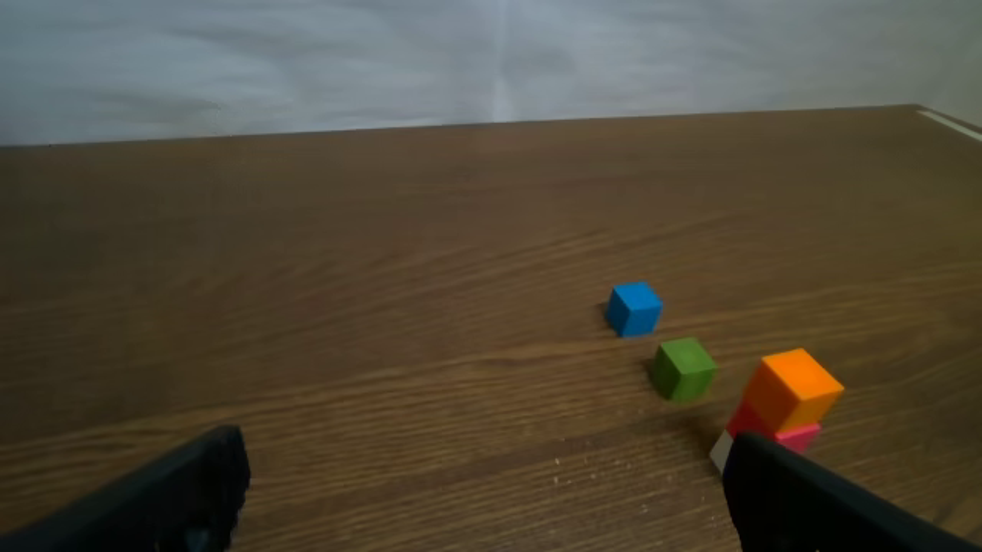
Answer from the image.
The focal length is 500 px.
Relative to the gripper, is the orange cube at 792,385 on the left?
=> Nope
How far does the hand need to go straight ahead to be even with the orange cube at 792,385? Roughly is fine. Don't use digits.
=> Twelve centimetres
